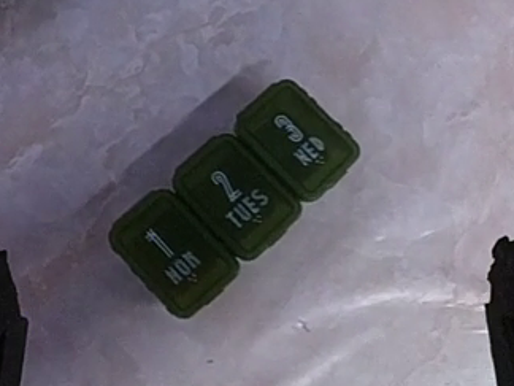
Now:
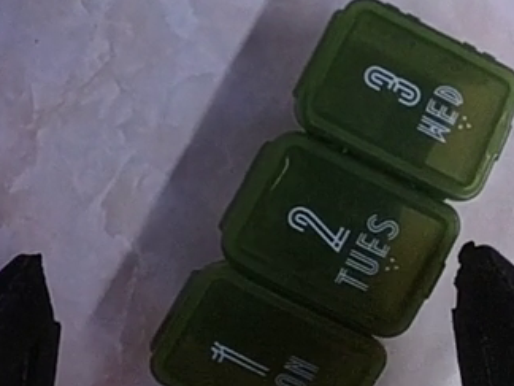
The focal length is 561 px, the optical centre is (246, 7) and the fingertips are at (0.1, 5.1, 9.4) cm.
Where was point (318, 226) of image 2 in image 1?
[226, 184]
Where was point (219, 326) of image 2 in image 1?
[156, 221]
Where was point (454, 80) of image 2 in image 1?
[323, 137]
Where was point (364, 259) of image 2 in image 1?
[243, 210]
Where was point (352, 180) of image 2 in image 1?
[252, 168]
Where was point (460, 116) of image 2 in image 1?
[319, 156]
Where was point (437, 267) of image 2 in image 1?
[281, 230]
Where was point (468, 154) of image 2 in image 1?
[316, 177]
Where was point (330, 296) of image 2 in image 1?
[219, 224]
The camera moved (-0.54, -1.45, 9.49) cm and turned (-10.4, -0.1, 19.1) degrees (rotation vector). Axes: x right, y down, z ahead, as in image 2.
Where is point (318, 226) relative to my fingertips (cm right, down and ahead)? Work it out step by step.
Same point in image 1: (226, 184)
Lens distortion: large, but it has little effect on this depth
Corrected for the turn = (226, 184) rotated by (10.4, 0.1, -19.1) degrees = (268, 76)
Parallax in y = 76 - 226 = -150 px
Pixels from centre = 76 - 7 = 69 px
Depth = (focal length * move down - pixels from centre * move ahead) / parallax = (561 * (-1.45) - 69 * 9.49) / (-150) = (-813.45 - 654.81) / (-150) = -1468.26 / (-150) = 9.8 cm
Right of the camera: about 1.3 cm
Down from the camera: about 4.0 cm
From the fingertips = (right, down, depth) - fingertips = (1.3, 4.0, 9.8) - (0.1, 5.1, 9.4) = (1.2, -1.1, 0.4) cm
Between the fingers? maybe
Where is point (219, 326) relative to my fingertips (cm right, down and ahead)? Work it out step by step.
Same point in image 1: (156, 221)
Lens distortion: large, but it has little effect on this depth
Corrected for the turn = (156, 221) rotated by (10.4, 0.1, -19.1) degrees = (216, 129)
Parallax in y = 129 - 326 = -197 px
Pixels from centre = 129 - 7 = 122 px
Depth = (focal length * move down - pixels from centre * move ahead) / parallax = (561 * (-1.45) - 122 * 9.49) / (-197) = (-813.45 - 1157.78) / (-197) = -1971.23 / (-197) = 10.0 cm
Right of the camera: about -0.5 cm
Down from the camera: about 6.4 cm
From the fingertips = (right, down, depth) - fingertips = (-0.5, 6.4, 10.0) - (0.1, 5.1, 9.4) = (-0.6, 1.3, 0.6) cm
Between the fingers? maybe
